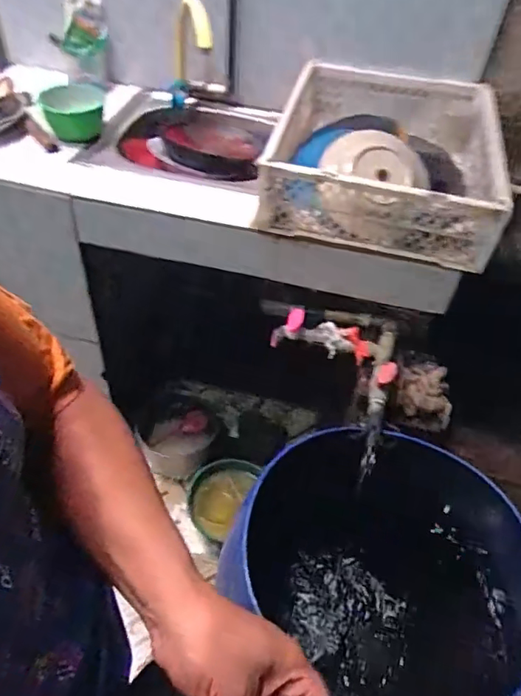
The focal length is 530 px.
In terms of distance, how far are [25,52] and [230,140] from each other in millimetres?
538

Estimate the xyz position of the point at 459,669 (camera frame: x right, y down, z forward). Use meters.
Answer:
(0.358, 0.579, 0.963)

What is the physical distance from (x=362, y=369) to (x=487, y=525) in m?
0.378

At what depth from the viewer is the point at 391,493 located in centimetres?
106.9

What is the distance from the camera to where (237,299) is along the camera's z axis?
3.689 ft

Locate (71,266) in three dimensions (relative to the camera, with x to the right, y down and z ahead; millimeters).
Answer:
(-382, -164, 1077)

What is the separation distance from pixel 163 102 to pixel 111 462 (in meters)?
1.100

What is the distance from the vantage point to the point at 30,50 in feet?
4.174

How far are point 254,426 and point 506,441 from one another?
2.965 feet

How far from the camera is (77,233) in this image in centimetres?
103.8

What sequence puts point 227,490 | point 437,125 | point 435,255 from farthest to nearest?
point 227,490 > point 437,125 > point 435,255

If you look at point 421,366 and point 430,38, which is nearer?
point 421,366

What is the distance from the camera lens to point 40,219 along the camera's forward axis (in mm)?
1025

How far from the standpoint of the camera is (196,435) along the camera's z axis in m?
1.623

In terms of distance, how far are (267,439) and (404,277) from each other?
0.950 m

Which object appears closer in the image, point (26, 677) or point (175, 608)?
point (26, 677)

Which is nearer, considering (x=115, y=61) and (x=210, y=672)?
(x=210, y=672)

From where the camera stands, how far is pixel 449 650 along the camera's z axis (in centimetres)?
98.0

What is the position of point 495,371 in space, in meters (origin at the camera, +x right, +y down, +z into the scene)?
(0.729, 0.072, 1.658)

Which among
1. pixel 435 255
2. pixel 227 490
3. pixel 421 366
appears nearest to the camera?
pixel 435 255

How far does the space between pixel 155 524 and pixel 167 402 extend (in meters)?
1.292

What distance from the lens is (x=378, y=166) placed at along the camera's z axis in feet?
3.153

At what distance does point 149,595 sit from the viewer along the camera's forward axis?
36.7 cm
